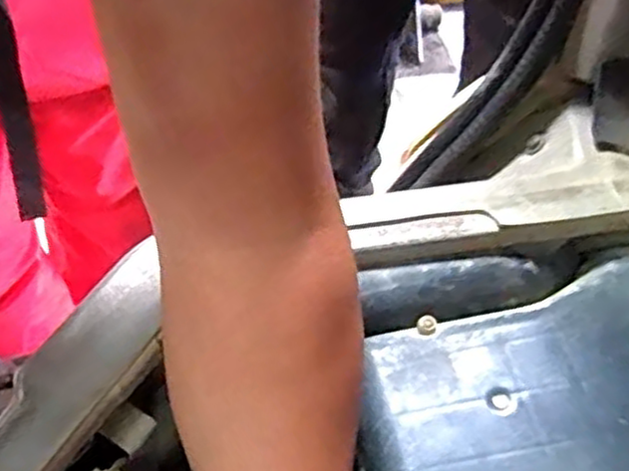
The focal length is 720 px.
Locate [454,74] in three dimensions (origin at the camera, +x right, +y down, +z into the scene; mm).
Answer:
(316, -361, 1759)

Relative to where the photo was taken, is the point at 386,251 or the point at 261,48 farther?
the point at 386,251

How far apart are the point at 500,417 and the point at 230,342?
148mm

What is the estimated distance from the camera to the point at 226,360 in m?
0.308

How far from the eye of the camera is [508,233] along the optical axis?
0.407 meters

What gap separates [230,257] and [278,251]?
20mm

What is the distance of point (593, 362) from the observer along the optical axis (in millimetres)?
378

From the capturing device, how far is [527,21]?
0.470 metres

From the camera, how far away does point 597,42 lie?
44.7 centimetres

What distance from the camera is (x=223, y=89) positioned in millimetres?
260

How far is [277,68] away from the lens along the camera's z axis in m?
0.274

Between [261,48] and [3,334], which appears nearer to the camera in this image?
[261,48]

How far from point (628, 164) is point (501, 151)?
8.6 centimetres

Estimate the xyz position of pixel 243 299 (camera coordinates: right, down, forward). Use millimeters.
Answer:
(-30, 28, 301)

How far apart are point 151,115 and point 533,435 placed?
236mm

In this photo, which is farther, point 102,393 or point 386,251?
point 386,251

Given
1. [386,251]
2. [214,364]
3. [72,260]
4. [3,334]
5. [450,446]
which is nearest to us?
[214,364]

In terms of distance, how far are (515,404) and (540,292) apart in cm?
7.9

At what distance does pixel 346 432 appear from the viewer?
0.332 m

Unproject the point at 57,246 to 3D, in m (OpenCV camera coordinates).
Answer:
(-0.330, 0.015, 0.900)

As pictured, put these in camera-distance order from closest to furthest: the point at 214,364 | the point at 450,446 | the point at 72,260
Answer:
the point at 214,364 < the point at 450,446 < the point at 72,260

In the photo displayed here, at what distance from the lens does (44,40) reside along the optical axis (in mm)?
592

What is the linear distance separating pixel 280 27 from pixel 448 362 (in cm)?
20.1
